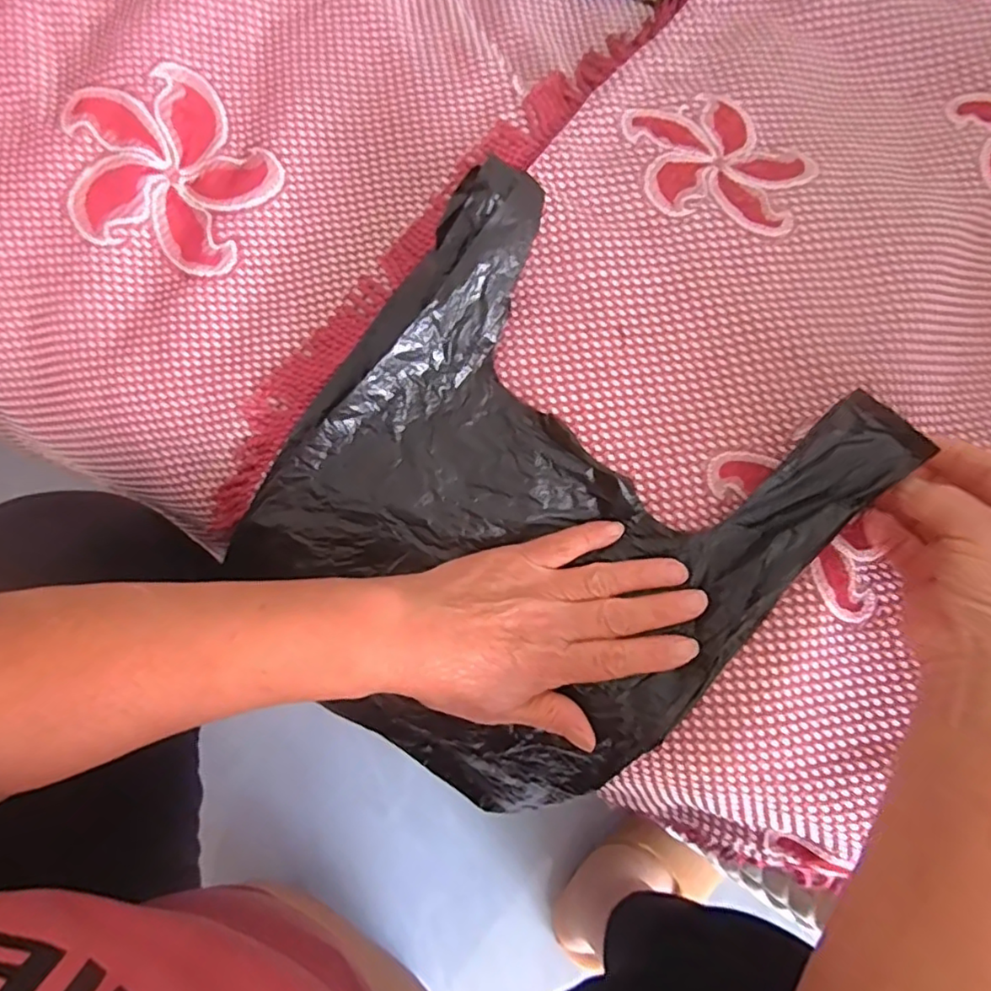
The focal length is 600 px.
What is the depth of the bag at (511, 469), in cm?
37.3
